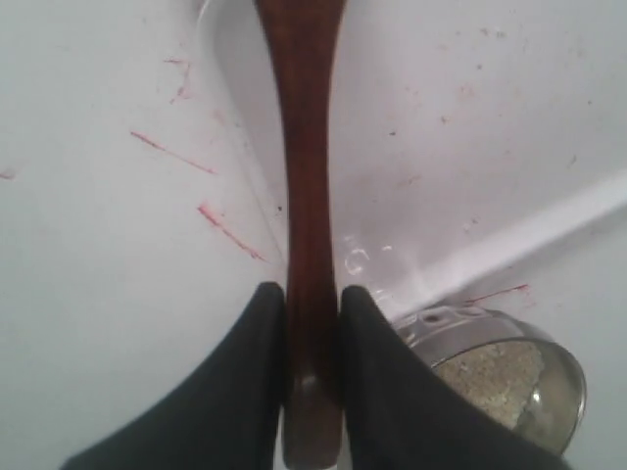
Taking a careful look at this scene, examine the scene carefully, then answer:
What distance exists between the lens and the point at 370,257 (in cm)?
26.6

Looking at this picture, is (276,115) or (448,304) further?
(448,304)

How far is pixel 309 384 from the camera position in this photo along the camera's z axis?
10.5 cm

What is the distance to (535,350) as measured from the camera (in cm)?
26.2

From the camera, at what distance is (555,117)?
275 mm

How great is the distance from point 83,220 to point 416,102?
16.8 centimetres

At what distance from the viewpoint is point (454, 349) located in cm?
22.2

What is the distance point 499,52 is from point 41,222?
0.234 m

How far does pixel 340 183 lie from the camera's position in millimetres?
247

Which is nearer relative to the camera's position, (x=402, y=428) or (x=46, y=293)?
(x=402, y=428)

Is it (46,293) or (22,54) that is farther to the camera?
(46,293)

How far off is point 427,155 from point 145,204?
14.4 centimetres

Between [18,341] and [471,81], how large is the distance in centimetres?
25.4

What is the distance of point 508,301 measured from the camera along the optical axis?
314 millimetres

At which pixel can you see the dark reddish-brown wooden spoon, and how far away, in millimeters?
(306, 147), 92 millimeters

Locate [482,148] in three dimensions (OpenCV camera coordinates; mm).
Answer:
(93, -36, 266)

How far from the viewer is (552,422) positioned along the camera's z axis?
0.285 meters

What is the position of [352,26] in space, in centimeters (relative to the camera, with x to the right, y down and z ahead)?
(1.8, -8.7, 22.4)
